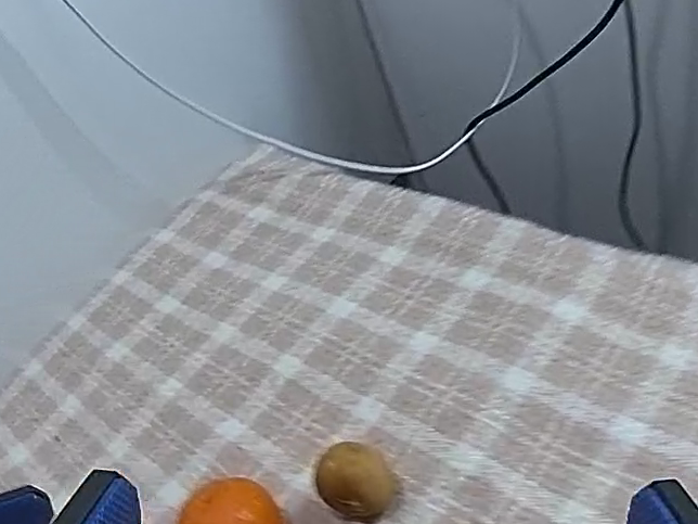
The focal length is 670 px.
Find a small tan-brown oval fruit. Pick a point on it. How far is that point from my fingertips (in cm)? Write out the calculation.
Where the fingertips would meet: at (384, 486), depth ≈ 12.9 cm
Small tan-brown oval fruit: at (352, 475), depth ≈ 22.7 cm
Forward = object depth - fingertip depth = 22.7 - 12.9 = 9.8 cm
Right of the fingertips ≈ -1.0 cm
Down from the fingertips ≈ 2.4 cm
Distance = √(forward² + right² + down²) = √(9.8² + (-1.0)² + 2.4²) = 10.1 cm
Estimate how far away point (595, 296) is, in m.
0.272
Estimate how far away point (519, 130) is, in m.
0.487
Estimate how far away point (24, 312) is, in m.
0.361
